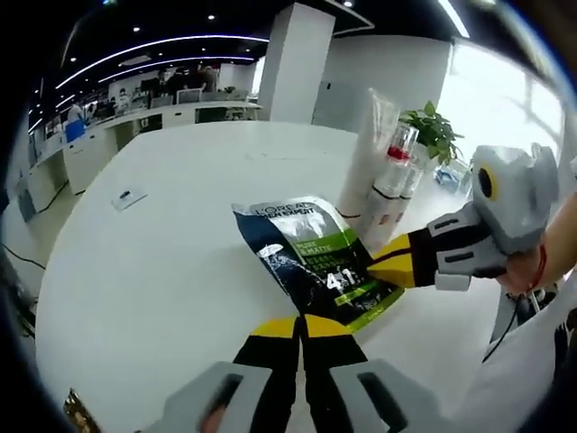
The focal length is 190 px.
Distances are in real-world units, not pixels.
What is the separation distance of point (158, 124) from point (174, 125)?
94.5 cm

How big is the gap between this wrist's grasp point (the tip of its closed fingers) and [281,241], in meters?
0.052

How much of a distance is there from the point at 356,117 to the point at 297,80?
108.6 cm

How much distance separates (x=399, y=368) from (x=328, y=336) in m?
0.117

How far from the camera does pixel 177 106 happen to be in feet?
5.873

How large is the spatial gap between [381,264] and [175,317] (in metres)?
0.191

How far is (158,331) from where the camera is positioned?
4.42 inches

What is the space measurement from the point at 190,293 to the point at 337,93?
11.619 ft

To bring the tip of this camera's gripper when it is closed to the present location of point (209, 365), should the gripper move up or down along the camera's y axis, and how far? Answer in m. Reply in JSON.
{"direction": "down", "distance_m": 0.056}

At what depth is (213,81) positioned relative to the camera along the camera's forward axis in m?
2.621

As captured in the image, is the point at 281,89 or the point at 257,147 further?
the point at 281,89

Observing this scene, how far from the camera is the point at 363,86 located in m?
2.207

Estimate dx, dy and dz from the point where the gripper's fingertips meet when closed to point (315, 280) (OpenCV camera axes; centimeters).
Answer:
(1.7, -0.7, 2.8)

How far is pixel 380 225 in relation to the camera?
0.216 m

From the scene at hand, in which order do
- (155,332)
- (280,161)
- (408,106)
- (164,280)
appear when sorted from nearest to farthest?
(155,332) → (164,280) → (280,161) → (408,106)

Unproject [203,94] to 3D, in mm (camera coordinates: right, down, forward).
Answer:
(-1609, -2288, 2376)

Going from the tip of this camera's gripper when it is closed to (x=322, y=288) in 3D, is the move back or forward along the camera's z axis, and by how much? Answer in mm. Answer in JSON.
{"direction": "forward", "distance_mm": 27}

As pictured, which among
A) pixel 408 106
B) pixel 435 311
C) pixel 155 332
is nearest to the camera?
pixel 155 332

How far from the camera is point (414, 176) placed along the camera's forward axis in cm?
18.5

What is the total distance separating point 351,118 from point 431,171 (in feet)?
7.567

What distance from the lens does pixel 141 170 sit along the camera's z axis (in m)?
0.316

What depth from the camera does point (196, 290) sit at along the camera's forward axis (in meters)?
0.155

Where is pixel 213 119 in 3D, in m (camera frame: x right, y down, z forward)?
(-1.278, -1.647, 2.359)

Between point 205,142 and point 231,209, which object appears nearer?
point 231,209

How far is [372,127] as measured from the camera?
0.556 feet

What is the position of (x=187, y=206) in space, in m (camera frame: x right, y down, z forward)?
(-0.162, -0.032, 0.249)

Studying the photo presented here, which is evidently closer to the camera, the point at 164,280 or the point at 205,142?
the point at 164,280
